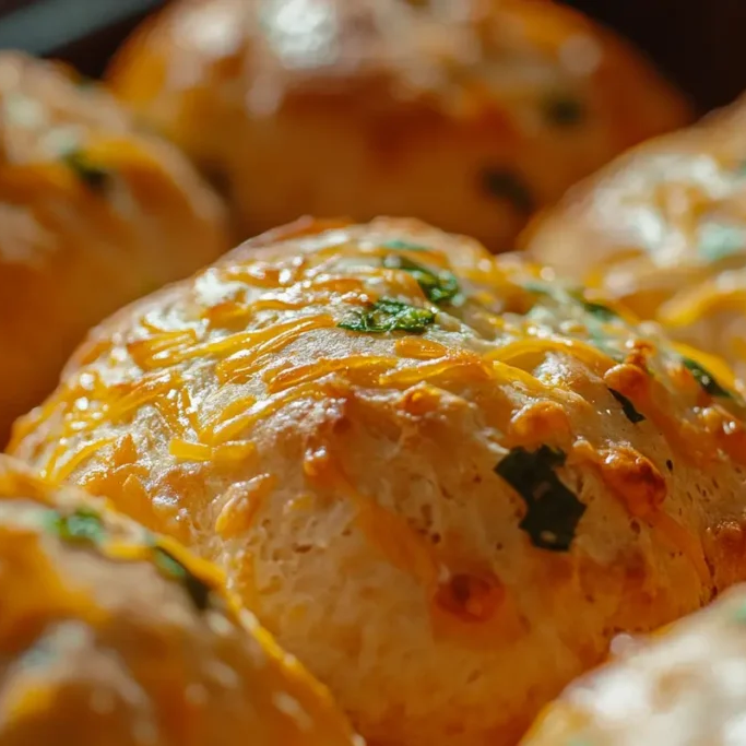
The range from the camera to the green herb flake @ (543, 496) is 179 millimetres.
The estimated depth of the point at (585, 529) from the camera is 180 millimetres.
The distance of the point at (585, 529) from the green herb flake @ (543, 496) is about 5 millimetres.
